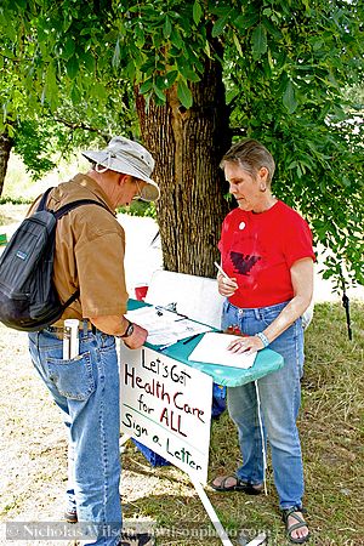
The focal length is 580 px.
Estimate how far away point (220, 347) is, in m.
2.38
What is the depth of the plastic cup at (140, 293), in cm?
393.8
